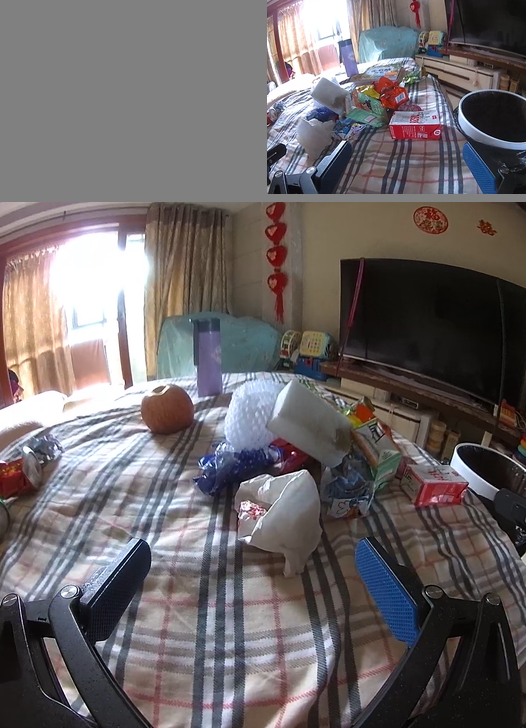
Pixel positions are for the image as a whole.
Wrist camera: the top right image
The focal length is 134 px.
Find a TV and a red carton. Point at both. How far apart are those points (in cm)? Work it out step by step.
TV: at (501, 20), depth: about 77.1 cm
Red carton: at (415, 125), depth: about 21.4 cm
Difference in the image plane: about 112.5 cm
Depth difference = 77.1 - 21.4 = 55.7 cm
Straight-line distance = sqrt(difference in the image plane^2 + depth difference^2) = sqrt(112.5^2 + 55.7^2) = 125.5 cm
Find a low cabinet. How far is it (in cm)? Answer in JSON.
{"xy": [464, 76], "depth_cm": 119.6}
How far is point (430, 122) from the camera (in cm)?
21.4
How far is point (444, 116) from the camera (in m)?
0.26
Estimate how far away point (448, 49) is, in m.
1.30
